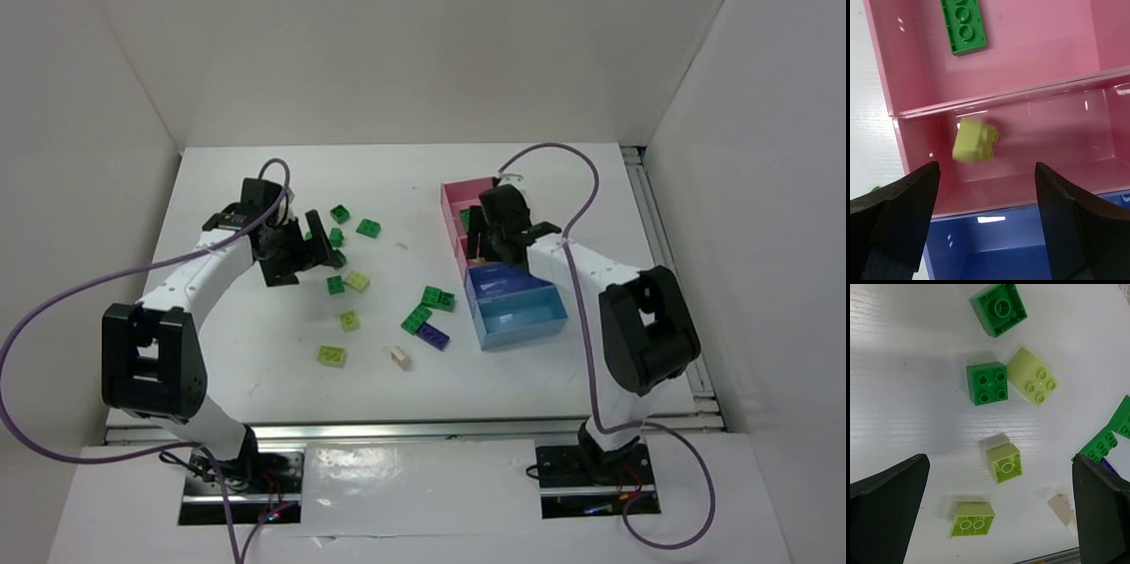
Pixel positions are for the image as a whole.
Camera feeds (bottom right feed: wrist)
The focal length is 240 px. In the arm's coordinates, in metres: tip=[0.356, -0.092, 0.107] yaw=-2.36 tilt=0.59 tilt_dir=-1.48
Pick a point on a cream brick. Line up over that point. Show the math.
Cream brick: pixel (1060, 508)
Where the gripper would land: (956, 411)
Offset right in the picture ≈ 0.131 m
Offset up in the picture ≈ -0.156 m
Picture right, in the arm's axes = (cos(yaw), sin(yaw)) = (cos(-2.36), sin(-2.36)) = (-0.710, -0.704)
Picture up, in the arm's axes = (-sin(yaw), cos(yaw)) = (0.704, -0.710)
Move = offset right · picture right + offset up · picture up = 0.131 · (-0.710, -0.704) + (-0.156) · (0.704, -0.710) = (-0.203, 0.019) m
New position = tip + move = (0.356, -0.092) + (-0.203, 0.019) = (0.153, -0.073) m
Distance to move = √((-0.203)² + 0.019²) = 0.204 m
Lined up before the move (within 0.02 m)? 0.204 ≥ 0.02, so no
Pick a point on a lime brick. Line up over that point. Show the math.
Lime brick: pixel (1003, 462)
Where the gripper would land: (956, 411)
Offset right in the picture ≈ 0.042 m
Offset up in the picture ≈ -0.056 m
Picture right, in the arm's axes = (cos(yaw), sin(yaw)) = (cos(-2.36), sin(-2.36)) = (-0.710, -0.704)
Picture up, in the arm's axes = (-sin(yaw), cos(yaw)) = (0.704, -0.710)
Move = offset right · picture right + offset up · picture up = 0.042 · (-0.710, -0.704) + (-0.056) · (0.704, -0.710) = (-0.069, 0.010) m
New position = tip + move = (0.356, -0.092) + (-0.069, 0.010) = (0.287, -0.082) m
Distance to move = √((-0.069)² + 0.010²) = 0.070 m
Lined up before the move (within 0.02 m)? 0.070 ≥ 0.02, so no
